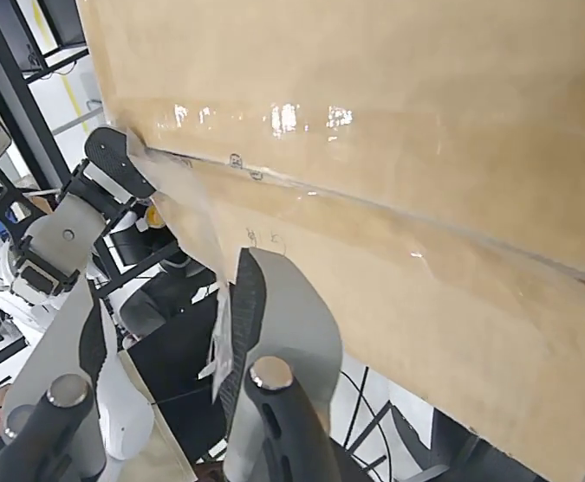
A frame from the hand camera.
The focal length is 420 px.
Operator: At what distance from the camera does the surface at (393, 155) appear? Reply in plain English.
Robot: The depth of the surface at (393, 155) is 14.8 centimeters.
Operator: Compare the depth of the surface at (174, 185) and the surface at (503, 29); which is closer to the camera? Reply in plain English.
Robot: Measured from the camera, the closer of the surface at (174, 185) and the surface at (503, 29) is the surface at (503, 29).
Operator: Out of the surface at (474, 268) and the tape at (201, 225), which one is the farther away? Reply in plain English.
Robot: Between the tape at (201, 225) and the surface at (474, 268), the one that lies farther from the camera is the tape at (201, 225).
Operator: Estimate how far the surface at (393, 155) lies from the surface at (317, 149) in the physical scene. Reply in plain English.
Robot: Measured point to point, the surface at (317, 149) and the surface at (393, 155) are 3.2 centimeters apart.
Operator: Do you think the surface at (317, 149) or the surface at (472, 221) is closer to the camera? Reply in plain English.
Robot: Measured from the camera, the closer of the surface at (317, 149) and the surface at (472, 221) is the surface at (472, 221).
